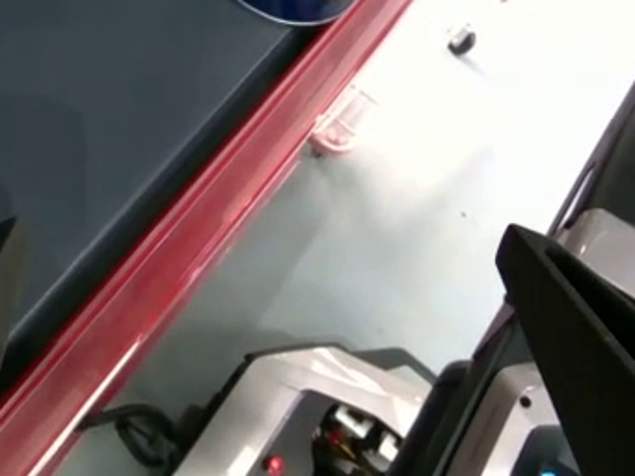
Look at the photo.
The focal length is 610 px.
**What's the spatial distance between pixel <399, 88> and pixel <565, 121> (feet)? Leave out the unit.**
1.8

**What's the spatial distance between pixel <570, 32> and pixel <323, 441> (feet)? Leave out the unit.**
4.8

**What's the spatial distance between pixel <360, 51> and pixel <334, 387> (feet)? Leave out the unit.**
2.7

**Does pixel <360, 51> lie farther from the camera than pixel <565, 121>?**
nope

**what is distance of pixel <399, 88> to the camera
Measure in feet. Leave out the unit.**
5.3

**Please compare pixel <334, 387> and pixel <216, 315> and say which is nearer to the camera.**
pixel <334, 387>

**Range to pixel <570, 32> (feet)? Leave out the unit.**
6.3

**please estimate depth for pixel <323, 441>
Measure in feet. Leave out the unit.**
3.5

